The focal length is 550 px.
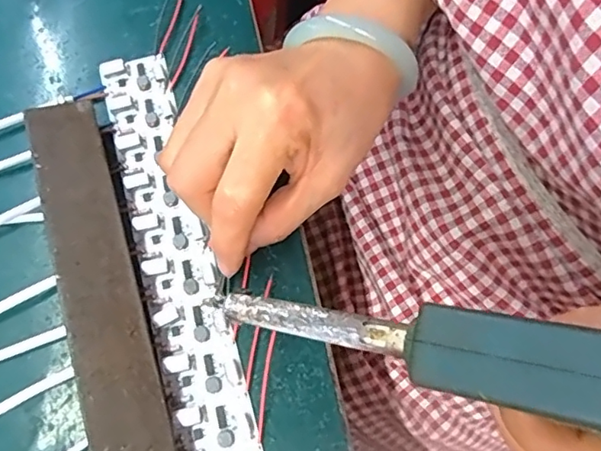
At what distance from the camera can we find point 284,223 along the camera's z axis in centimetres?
25.8

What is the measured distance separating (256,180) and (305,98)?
0.123 feet

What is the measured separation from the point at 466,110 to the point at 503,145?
0.105ft

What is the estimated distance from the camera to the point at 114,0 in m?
0.326

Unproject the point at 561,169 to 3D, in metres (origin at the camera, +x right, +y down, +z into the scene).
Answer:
(0.114, -0.024, 0.249)

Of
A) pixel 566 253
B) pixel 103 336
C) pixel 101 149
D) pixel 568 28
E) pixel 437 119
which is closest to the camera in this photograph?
pixel 568 28

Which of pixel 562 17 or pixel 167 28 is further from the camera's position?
pixel 167 28

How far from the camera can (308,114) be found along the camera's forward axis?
21.7 centimetres

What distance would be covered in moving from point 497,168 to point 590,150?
99 mm

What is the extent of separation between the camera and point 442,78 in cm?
34.5

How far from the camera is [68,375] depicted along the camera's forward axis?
0.829 feet

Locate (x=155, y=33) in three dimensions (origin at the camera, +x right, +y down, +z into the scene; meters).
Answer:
(-0.086, -0.113, 0.318)

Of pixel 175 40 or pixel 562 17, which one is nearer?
pixel 562 17

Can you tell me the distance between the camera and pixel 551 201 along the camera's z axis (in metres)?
0.307

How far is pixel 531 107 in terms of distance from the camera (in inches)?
9.90

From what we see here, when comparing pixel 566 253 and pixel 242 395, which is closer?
pixel 242 395

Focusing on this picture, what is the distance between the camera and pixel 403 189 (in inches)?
13.46

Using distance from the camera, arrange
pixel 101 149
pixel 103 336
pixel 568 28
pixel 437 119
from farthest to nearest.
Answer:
pixel 437 119 → pixel 101 149 → pixel 103 336 → pixel 568 28

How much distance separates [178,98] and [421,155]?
15.3 cm

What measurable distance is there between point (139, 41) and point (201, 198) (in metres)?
0.135

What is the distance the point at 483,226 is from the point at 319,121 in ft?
0.443

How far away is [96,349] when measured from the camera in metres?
0.237

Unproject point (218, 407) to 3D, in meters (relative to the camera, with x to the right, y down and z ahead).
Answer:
(-0.039, 0.085, 0.254)
